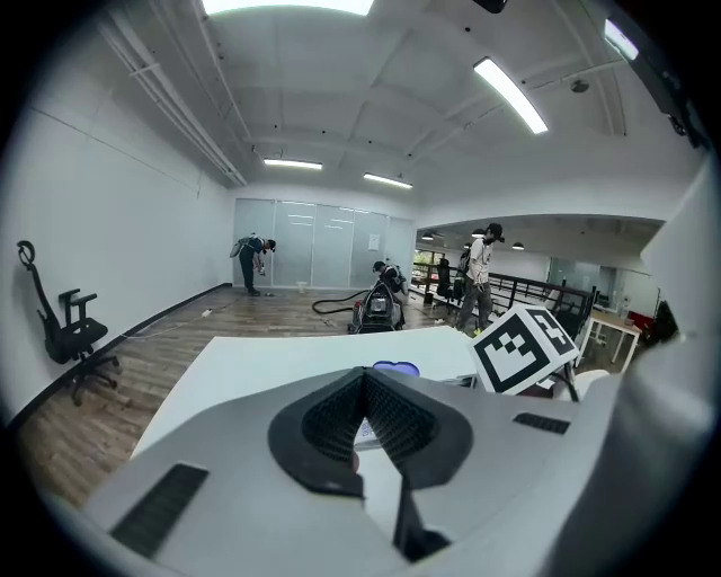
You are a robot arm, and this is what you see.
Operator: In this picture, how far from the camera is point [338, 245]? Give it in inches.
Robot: 172.9 in
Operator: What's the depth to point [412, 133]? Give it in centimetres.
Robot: 256.2 cm
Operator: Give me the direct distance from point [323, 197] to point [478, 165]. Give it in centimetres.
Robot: 363.9 cm
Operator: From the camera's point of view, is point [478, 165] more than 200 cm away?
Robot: yes
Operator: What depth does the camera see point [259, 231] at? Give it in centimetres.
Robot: 375.4 cm
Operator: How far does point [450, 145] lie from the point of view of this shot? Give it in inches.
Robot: 101.5 in
